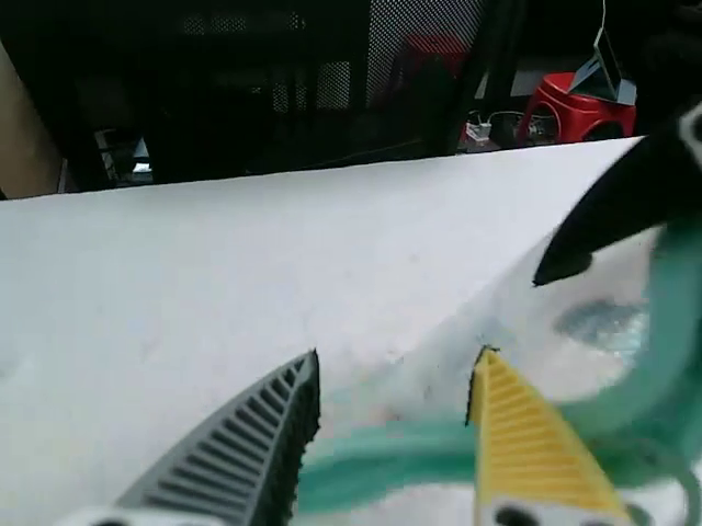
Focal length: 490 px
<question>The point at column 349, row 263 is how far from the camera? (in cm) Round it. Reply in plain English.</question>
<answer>Roughly 40cm from the viewpoint.</answer>
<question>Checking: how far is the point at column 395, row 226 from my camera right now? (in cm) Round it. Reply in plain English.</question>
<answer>It's 45cm away.</answer>
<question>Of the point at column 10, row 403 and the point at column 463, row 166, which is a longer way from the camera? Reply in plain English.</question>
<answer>The point at column 463, row 166, it's more distant.</answer>
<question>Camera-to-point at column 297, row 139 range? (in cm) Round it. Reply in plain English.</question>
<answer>About 66cm from the camera.</answer>
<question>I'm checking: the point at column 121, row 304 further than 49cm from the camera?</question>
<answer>No.</answer>
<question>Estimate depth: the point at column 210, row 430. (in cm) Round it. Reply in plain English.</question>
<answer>I'd estimate 10cm.</answer>
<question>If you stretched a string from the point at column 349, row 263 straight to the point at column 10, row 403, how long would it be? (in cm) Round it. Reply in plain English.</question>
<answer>Roughly 24cm in a straight line.</answer>
